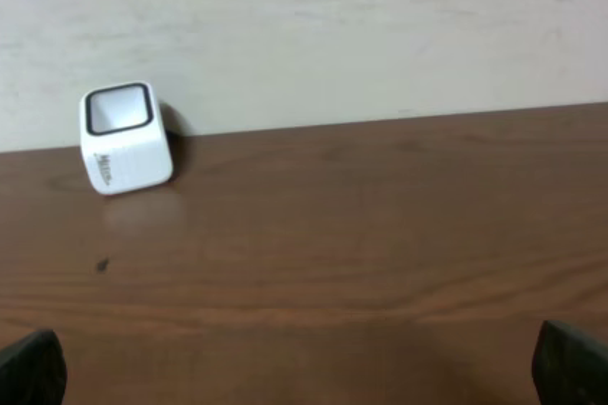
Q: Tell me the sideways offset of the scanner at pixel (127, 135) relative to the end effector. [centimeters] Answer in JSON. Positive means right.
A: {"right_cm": -17.2}
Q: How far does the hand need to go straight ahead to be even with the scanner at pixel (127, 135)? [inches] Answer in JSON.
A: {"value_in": 15.4}
